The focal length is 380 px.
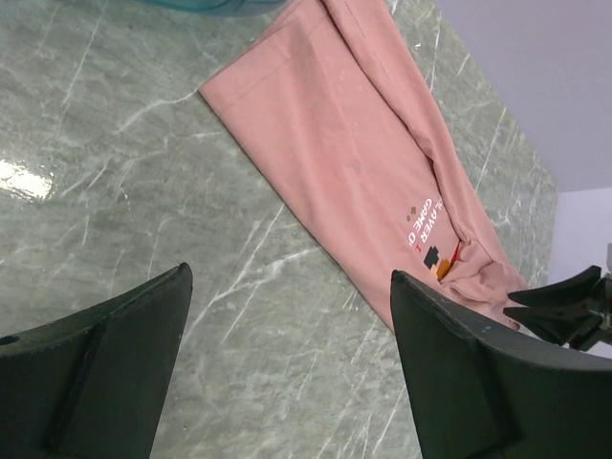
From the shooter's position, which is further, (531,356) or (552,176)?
(552,176)

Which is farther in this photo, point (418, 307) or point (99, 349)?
point (418, 307)

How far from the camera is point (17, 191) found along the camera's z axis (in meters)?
0.224

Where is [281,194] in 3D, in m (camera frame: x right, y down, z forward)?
(-0.021, -0.035, 0.349)

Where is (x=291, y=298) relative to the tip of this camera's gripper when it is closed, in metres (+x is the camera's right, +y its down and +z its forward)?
(-0.007, 0.046, 0.207)

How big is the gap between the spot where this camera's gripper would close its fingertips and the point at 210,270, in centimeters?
17.1

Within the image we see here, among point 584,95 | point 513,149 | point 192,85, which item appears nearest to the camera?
point 192,85

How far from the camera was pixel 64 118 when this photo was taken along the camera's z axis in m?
0.239

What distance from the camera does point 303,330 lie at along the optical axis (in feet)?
1.203

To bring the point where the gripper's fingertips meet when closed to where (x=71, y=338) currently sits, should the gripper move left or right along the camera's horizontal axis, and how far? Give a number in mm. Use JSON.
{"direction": "left", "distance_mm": 43}

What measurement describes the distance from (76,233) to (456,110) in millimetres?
532

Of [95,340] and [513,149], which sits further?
[513,149]

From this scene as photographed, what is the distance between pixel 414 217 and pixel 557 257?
570mm

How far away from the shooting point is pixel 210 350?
0.303 metres

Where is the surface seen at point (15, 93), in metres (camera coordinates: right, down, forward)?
(-0.174, -0.084, 0.223)

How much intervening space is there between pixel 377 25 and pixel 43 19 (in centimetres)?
33.6

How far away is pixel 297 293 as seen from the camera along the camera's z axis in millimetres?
362

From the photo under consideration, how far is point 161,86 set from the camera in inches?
11.00

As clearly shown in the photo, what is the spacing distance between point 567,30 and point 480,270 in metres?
0.361

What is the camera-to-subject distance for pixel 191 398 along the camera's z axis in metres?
0.292

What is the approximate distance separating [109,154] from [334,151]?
214 millimetres

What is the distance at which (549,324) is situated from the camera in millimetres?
489

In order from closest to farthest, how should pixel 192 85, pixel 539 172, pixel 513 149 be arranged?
pixel 192 85
pixel 513 149
pixel 539 172

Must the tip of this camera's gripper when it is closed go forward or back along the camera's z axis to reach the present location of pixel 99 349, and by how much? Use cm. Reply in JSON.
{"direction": "back", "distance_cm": 6.5}

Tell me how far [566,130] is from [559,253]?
29.4 centimetres

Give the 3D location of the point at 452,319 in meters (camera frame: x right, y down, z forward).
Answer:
(0.037, 0.022, 0.093)

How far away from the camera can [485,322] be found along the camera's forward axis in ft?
0.302
